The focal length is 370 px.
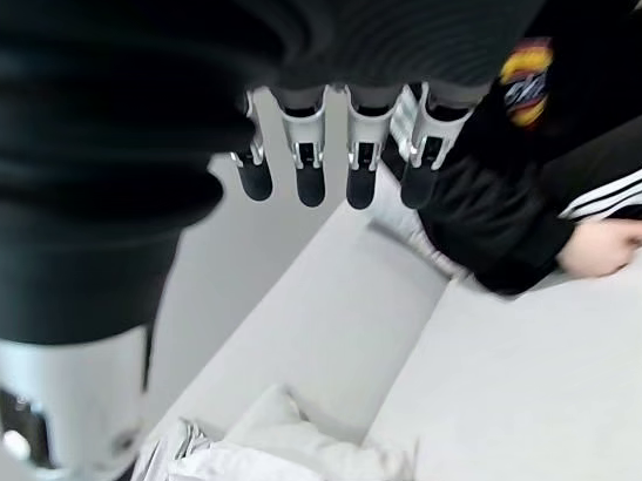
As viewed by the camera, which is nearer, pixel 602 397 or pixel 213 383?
pixel 602 397

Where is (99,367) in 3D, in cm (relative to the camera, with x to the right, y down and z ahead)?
(-3.8, 2.2, 6.2)

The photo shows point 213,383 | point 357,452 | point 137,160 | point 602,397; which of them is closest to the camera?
point 137,160

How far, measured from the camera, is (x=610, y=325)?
0.45m

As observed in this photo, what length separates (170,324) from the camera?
722mm

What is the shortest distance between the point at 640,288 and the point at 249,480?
0.56 metres

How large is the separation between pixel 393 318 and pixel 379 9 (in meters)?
0.78

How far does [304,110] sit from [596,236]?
521 mm

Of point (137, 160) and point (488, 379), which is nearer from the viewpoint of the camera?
point (137, 160)

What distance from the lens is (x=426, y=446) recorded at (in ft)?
1.75

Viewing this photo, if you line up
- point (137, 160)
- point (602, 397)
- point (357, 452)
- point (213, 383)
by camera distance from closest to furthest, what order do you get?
1. point (137, 160)
2. point (602, 397)
3. point (357, 452)
4. point (213, 383)

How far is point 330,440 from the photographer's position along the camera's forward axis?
55.6cm

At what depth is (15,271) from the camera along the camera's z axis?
0.173 ft

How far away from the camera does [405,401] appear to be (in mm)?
638

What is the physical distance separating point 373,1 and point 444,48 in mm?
18

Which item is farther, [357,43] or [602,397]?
[602,397]

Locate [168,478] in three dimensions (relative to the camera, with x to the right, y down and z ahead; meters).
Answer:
(-0.240, 0.374, 0.563)

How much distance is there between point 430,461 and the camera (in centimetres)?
50.9

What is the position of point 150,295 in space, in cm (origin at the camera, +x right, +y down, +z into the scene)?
(-3.0, 1.0, 6.4)

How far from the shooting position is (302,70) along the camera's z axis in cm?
7.4

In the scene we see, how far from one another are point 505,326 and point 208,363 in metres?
0.56

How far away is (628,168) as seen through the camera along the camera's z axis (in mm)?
497
